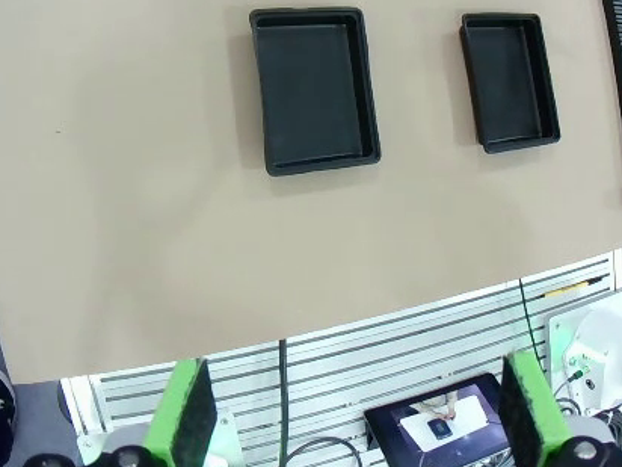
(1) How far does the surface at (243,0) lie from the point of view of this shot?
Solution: 60.0 centimeters
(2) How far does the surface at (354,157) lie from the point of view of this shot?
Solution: 63.6 centimeters
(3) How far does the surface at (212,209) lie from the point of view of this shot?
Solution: 61.3 centimeters
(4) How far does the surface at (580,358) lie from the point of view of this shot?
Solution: 91.5 centimeters
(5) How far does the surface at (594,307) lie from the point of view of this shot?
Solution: 95.0 centimeters
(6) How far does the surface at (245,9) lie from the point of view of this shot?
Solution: 60.2 centimeters
